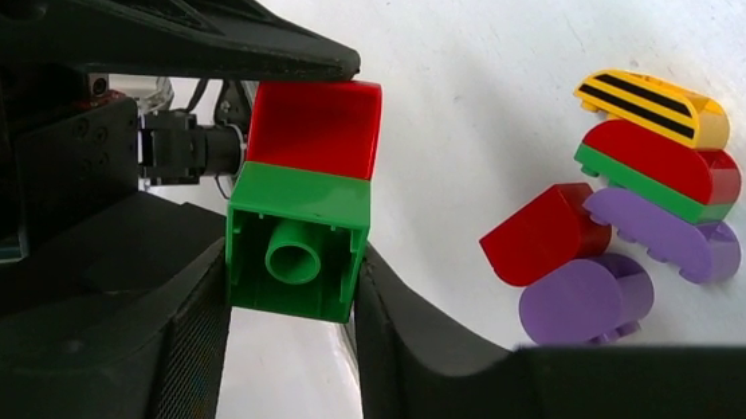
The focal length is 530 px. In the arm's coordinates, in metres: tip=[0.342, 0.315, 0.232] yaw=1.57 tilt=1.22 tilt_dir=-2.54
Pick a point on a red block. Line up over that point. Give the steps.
Red block: at (309, 125)
Going straight down, the gripper lands at: (627, 227)
Gap right in the image ≈ 0.014 m (measured parallel to the ground, though from here the point appears left of the landing spot)
Gap up in the image ≈ 0.033 m
Image right, in the arm's axes = (cos(yaw), sin(yaw)) = (cos(1.57), sin(1.57)) = (0.001, 1.000)
Image up, in the arm's axes = (-sin(yaw), cos(yaw)) = (-1.000, 0.001)
Move = gap right × image right + gap up × image up = 0.014 × (0.001, 1.000) + 0.033 × (-1.000, 0.001) = (-0.033, 0.014) m
Goal = tip + move = (0.342, 0.315) + (-0.033, 0.014) = (0.309, 0.329) m
Length of the move = √((-0.033)² + 0.014²) = 0.036 m
Already lined up (within 0.02 m)? 0.036 ≥ 0.02, so no
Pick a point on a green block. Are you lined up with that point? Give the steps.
Green block: at (297, 223)
Going straight down, the gripper lands at: (627, 227)
Gap right in the image ≈ 0.024 m (measured parallel to the ground, though from here the point appears left of the landing spot)
Gap up in the image ≈ 0.009 m
Image right, in the arm's axes = (cos(yaw), sin(yaw)) = (cos(1.57), sin(1.57)) = (0.001, 1.000)
Image up, in the arm's axes = (-sin(yaw), cos(yaw)) = (-1.000, 0.001)
Move = gap right × image right + gap up × image up = 0.024 × (0.001, 1.000) + 0.009 × (-1.000, 0.001) = (-0.009, 0.024) m
Goal = tip + move = (0.342, 0.315) + (-0.009, 0.024) = (0.333, 0.339) m
Length of the move = √((-0.009)² + 0.024²) = 0.026 m
Lined up (within 0.02 m)? 0.026 ≥ 0.02, so no
